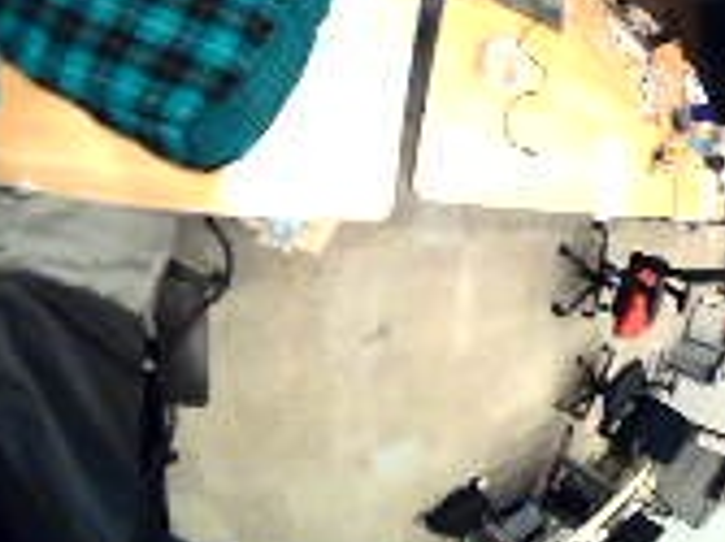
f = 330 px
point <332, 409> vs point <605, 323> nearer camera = Point <332, 409>
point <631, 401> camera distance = 2.21 m
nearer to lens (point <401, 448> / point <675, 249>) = Point <401, 448>
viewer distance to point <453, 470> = 2.08 m
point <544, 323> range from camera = 1.96 m
